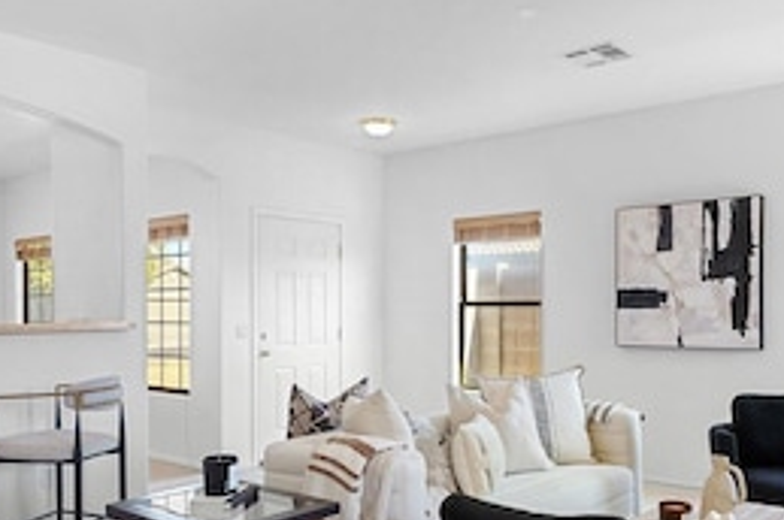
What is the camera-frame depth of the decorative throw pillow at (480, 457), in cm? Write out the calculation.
Opposite edges: (476, 415), (487, 499)
Physical size across the line of sight ≈ 34.7 cm
Size in the image = √((487 - 476)² + (499 - 415)²) = 85 px
Focal length ≈ 830 px
Depth = focal length · physical size / size in the image = 830 · 34.7 / 85 = 338.8 cm
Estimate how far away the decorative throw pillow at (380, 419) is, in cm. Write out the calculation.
Opposite edges: (339, 425), (413, 435)
Physical size across the line of sight ≈ 29.8 cm
Size in the image = √((413 - 339)² + (435 - 425)²) = 75 px
Depth = focal length · physical size / size in the image = 830 · 29.8 / 75 = 329.8 cm
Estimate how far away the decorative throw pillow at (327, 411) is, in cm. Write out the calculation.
Opposite edges: (288, 399), (366, 390)
Physical size across the line of sight ≈ 34.1 cm
Size in the image = √((366 - 288)² + (399 - 390)²) = 79 px
Depth = focal length · physical size / size in the image = 830 · 34.1 / 79 = 358.3 cm
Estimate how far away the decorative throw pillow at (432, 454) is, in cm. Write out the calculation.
Opposite edges: (426, 415), (445, 494)
Physical size across the line of sight ≈ 35.6 cm
Size in the image = √((445 - 426)² + (494 - 415)²) = 81 px
Depth = focal length · physical size / size in the image = 830 · 35.6 / 81 = 364.8 cm
